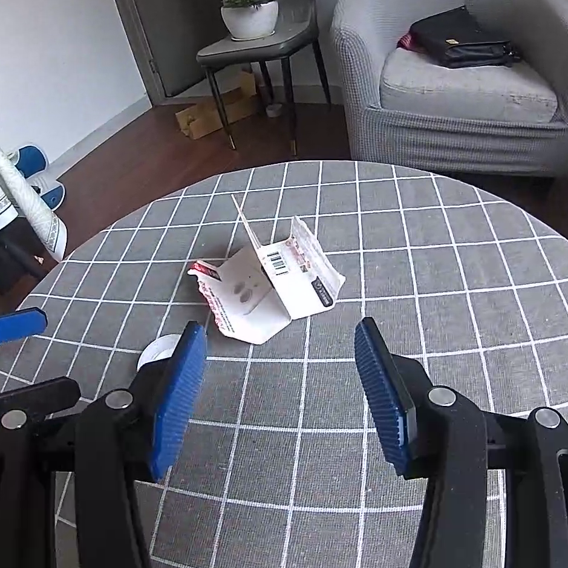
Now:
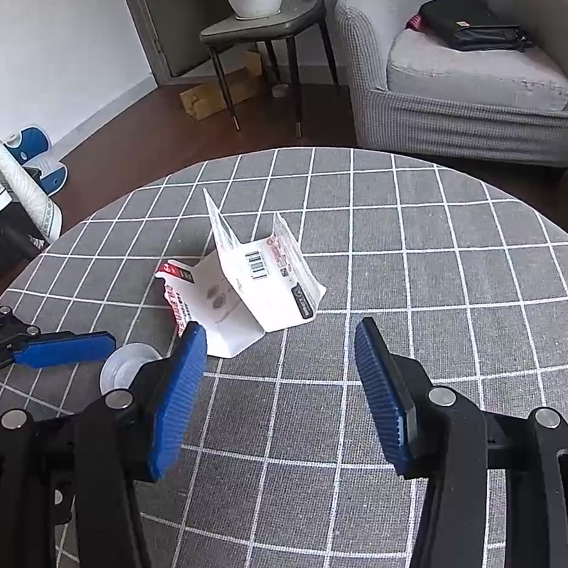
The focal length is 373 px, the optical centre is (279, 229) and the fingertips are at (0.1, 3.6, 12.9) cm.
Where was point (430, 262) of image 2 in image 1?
[432, 256]
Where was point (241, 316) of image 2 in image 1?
[267, 307]
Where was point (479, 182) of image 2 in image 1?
[473, 188]
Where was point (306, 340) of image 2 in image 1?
[329, 325]
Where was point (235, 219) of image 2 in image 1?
[254, 225]
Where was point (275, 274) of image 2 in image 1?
[295, 270]
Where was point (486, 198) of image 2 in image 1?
[478, 201]
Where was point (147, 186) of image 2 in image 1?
[165, 198]
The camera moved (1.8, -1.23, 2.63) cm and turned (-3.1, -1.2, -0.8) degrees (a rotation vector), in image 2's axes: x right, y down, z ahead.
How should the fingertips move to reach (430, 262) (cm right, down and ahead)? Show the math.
In image 1: (432, 256)
Lens distortion: small
Corrected for the turn = (432, 256) rotated by (3.1, 1.2, 0.8) degrees = (441, 238)
Shift in y = 238 - 262 = -24 px
Pixels from centre = 238 - 229 = 9 px
Depth = (focal length * move down - pixels from centre * move ahead) / shift = (373 * (-1.23) - 9 * 2.63) / (-24) = (-458.79 - 23.67) / (-24) = -482.46 / (-24) = 20.1 cm
Right of the camera: about 8.7 cm
Down from the camera: about 1.9 cm
Offset = (right, down, depth) - fingertips = (8.7, 1.9, 20.1) - (0.1, 3.6, 12.9) = (8.6, -1.7, 7.2) cm
Is that point where the fingertips would close? no
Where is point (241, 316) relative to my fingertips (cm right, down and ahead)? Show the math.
In image 1: (267, 307)
Lens distortion: small
Corrected for the turn = (267, 307) rotated by (3.1, 1.2, 0.8) degrees = (274, 286)
Shift in x = 274 - 241 = 33 px
Pixels from centre = 274 - 279 = -5 px
Depth = (focal length * move right - pixels from centre * move ahead) / shift = (373 * 1.8 - (-5) * 2.63) / 33 = (671.4 - (-13.15)) / 33 = 684.55 / 33 = 20.7 cm
Right of the camera = (x - centre x) * depth / focal length = (241 - 279) * 20.7 / 373 = -2.1 cm
Down from the camera = (y - centre y) * depth / focal length = (316 - 229) * 20.7 / 373 = 4.8 cm
Offset = (right, down, depth) - fingertips = (-2.1, 4.8, 20.7) - (0.1, 3.6, 12.9) = (-2.2, 1.2, 7.8) cm
Is that point where the fingertips would close? no
